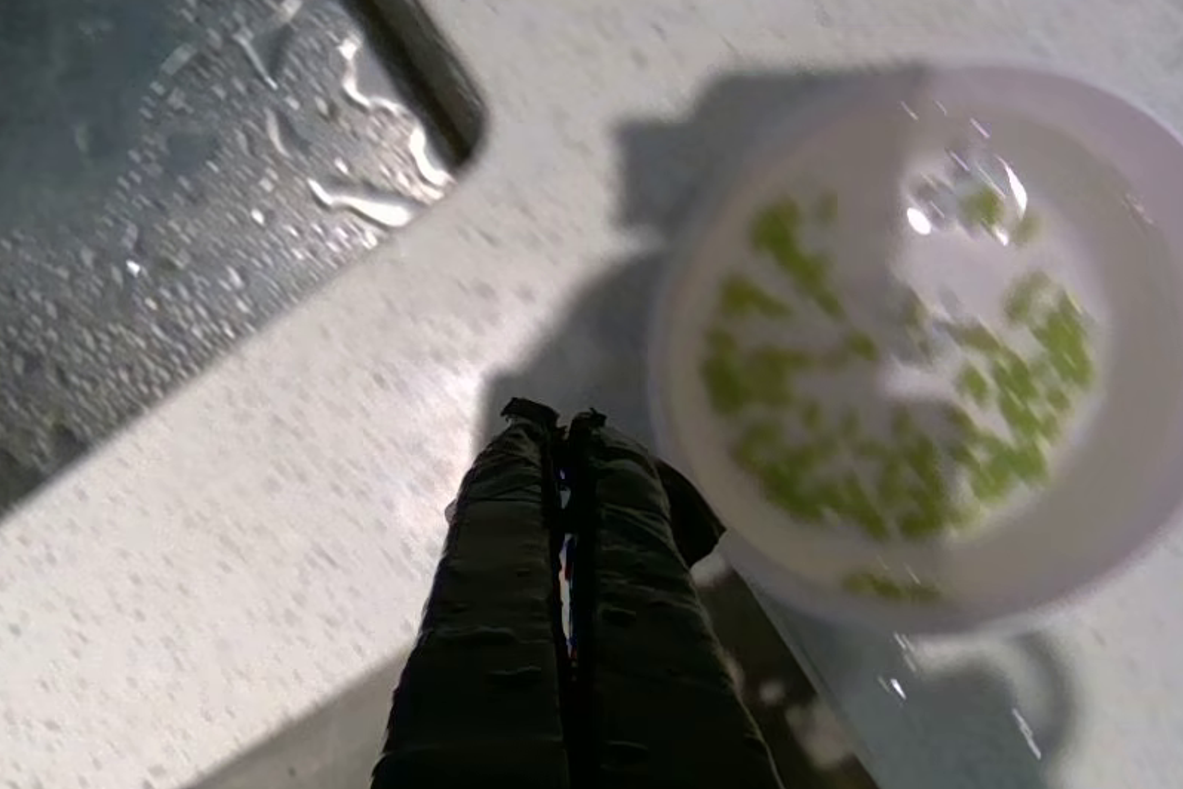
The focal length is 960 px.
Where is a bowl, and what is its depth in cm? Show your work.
Pixel: (955, 309)
Endpoints: (951, 67), (951, 632)
Apparent size = 632 − 67 = 565 px
True size ≈ 12.3 cm
Depth = focal length × true size ÷ apparent size = 960 × 12.3 ÷ 565 = 20.9 cm
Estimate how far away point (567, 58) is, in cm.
25.0
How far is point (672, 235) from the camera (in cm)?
25.3
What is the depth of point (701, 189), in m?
0.249
